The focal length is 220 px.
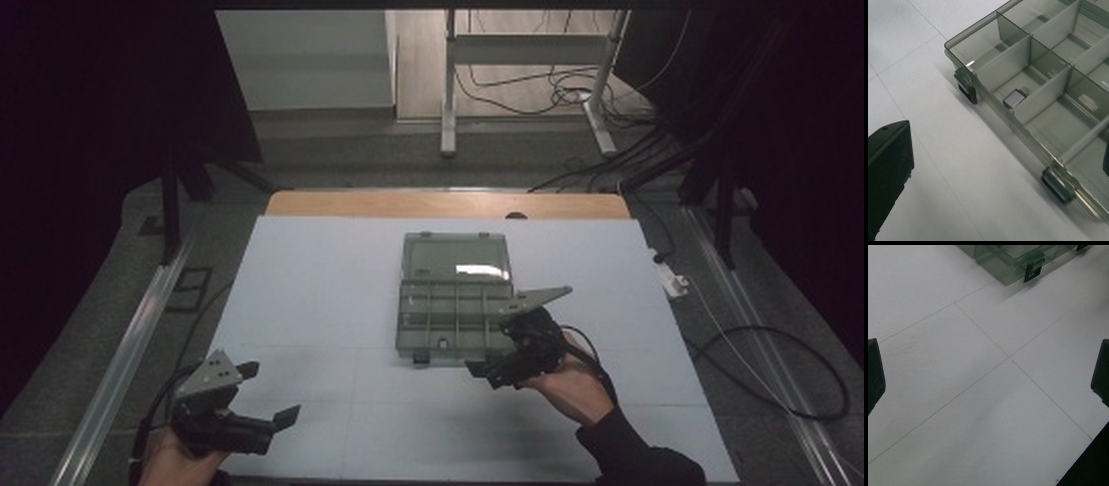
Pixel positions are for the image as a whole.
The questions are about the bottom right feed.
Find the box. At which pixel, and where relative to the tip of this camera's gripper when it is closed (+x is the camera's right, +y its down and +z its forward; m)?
(1020,257), offset (0.039, -0.115, 0.136)

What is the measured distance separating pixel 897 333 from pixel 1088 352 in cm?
20.8

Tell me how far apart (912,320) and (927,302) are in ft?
0.102

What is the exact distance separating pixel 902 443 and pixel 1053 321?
207 mm

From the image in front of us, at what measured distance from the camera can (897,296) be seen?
0.244m

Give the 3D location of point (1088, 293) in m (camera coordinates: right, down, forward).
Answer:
(0.132, -0.095, 0.297)

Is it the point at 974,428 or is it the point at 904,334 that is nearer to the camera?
the point at 974,428

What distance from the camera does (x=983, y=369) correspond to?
8.56 inches

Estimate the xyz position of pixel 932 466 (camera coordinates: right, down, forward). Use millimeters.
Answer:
(-44, 79, 168)

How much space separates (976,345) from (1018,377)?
53mm

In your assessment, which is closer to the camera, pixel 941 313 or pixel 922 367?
pixel 922 367

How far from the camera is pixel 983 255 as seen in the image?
10.78 inches

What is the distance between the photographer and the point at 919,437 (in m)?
0.177

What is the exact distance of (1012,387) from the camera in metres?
0.214

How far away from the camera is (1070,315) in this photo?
0.272 meters

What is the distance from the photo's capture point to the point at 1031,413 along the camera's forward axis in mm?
204

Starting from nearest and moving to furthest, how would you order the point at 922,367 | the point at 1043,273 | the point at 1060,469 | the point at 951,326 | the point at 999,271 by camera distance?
the point at 1060,469
the point at 922,367
the point at 951,326
the point at 999,271
the point at 1043,273

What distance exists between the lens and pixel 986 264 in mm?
280
